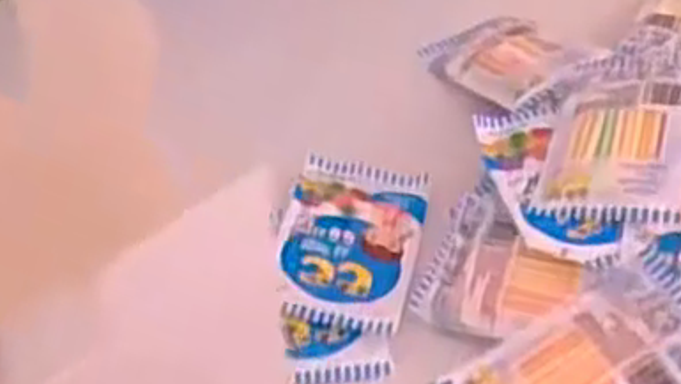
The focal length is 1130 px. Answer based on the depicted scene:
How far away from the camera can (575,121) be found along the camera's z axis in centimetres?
52.8

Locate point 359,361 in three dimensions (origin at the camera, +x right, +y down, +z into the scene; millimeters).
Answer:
(8, 73, 484)

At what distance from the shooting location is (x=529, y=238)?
1.611ft

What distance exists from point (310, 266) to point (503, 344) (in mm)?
95

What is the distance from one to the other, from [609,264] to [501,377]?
6.5 cm

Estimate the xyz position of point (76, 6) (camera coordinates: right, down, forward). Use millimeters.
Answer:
(-167, -118, 703)

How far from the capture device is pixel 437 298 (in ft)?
1.64

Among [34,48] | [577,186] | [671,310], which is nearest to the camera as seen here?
[671,310]

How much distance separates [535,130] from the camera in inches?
21.16

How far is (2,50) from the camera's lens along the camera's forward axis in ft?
2.27

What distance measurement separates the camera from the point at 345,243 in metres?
0.53

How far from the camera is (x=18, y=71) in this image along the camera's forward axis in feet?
2.29

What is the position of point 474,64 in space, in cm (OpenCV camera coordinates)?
(7.1, -6.8, 60.4)

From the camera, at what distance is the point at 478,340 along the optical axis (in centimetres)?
48.6

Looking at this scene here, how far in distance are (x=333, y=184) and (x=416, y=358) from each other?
11.1 centimetres

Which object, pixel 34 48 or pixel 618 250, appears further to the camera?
pixel 34 48

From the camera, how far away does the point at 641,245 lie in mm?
473

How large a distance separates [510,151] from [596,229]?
0.210ft

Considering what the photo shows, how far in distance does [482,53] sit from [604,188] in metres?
0.14

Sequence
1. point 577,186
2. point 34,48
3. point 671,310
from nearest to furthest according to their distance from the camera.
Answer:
point 671,310 → point 577,186 → point 34,48

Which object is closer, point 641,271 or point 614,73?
point 641,271

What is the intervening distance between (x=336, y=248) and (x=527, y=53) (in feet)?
0.51
